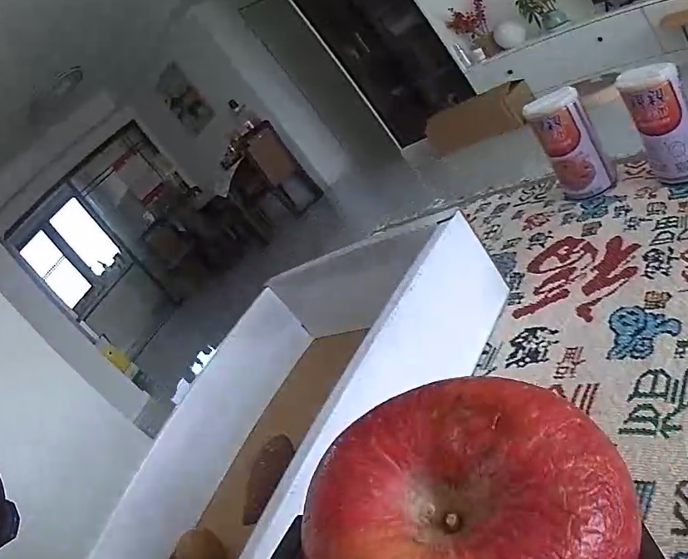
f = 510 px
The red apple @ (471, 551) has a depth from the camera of 7.3 centimeters.
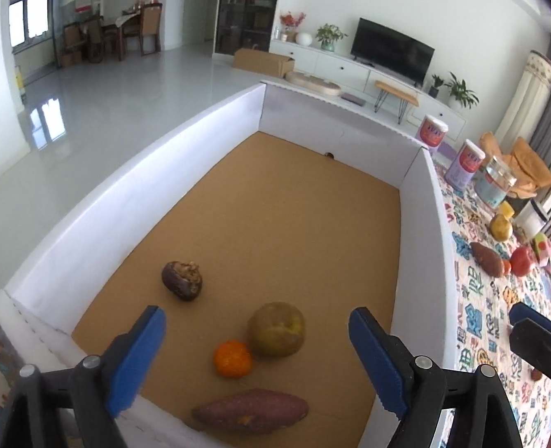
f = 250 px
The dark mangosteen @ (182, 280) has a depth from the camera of 21.0 centimeters.
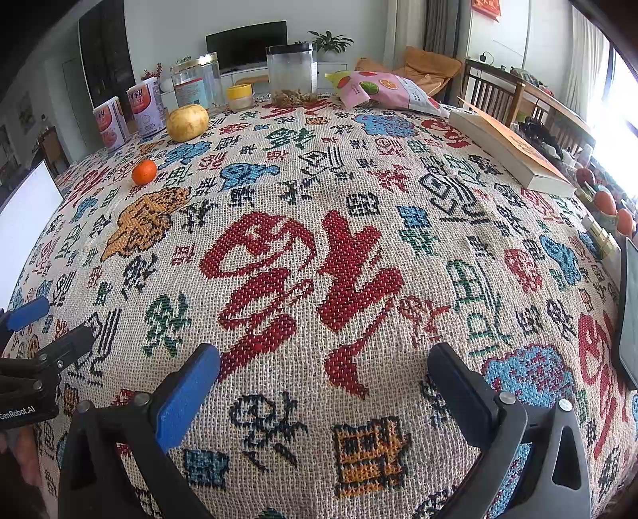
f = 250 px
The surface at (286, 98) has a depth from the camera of 33.1 centimeters.
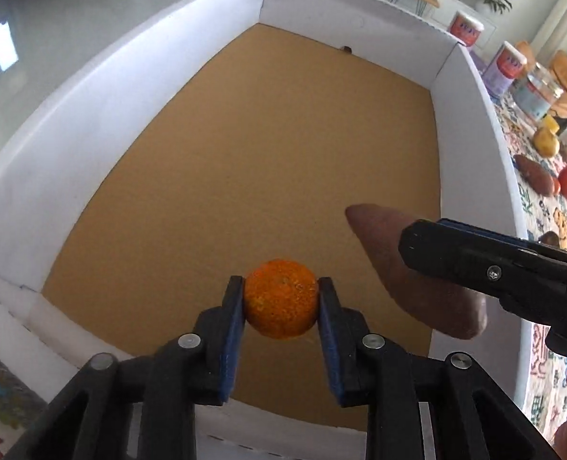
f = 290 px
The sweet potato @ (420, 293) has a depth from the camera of 10.0 centimeters.
